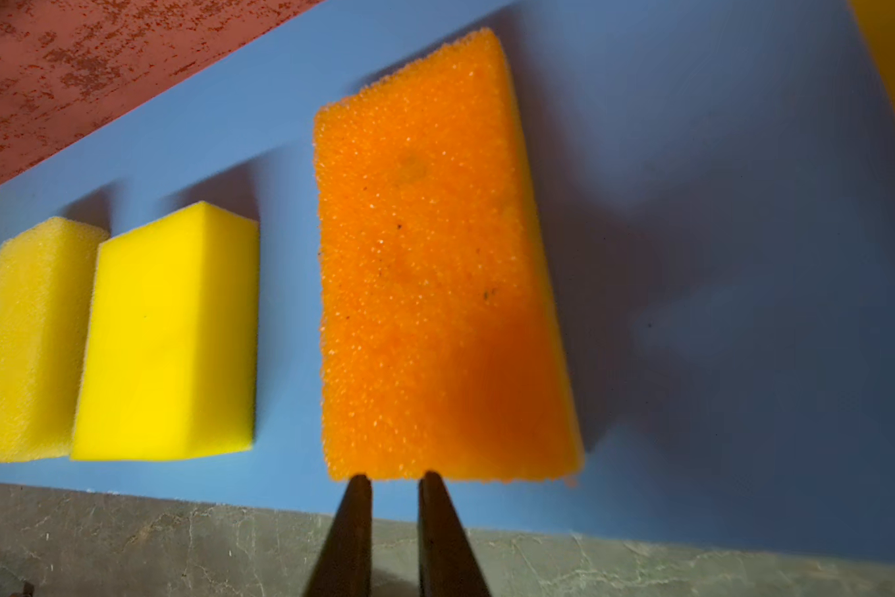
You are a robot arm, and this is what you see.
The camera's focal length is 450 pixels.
Q1. is the gripper right of the orange sponge at (x=433, y=274)
Yes or no?
A1. no

Q2. How deep is the orange sponge at (x=433, y=274) relative to the fingertips, in the gripper's pointing direction in cm? Just the number.
A2. 4.7

Q3. According to the camera on the gripper, do we move up or down to point at the orange sponge at (x=433, y=274)?
A3. up

